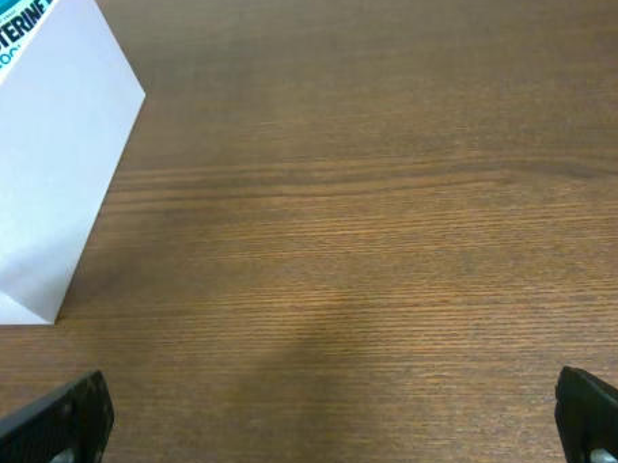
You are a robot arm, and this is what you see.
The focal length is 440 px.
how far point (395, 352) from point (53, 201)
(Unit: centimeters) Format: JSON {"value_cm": 19.3}
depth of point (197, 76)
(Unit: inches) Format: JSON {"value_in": 13.7}
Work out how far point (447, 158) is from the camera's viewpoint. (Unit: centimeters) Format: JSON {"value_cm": 26.2}
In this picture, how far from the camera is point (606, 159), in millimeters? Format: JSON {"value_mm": 243}
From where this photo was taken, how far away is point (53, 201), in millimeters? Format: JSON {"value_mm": 237}
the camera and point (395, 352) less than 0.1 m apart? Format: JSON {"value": false}
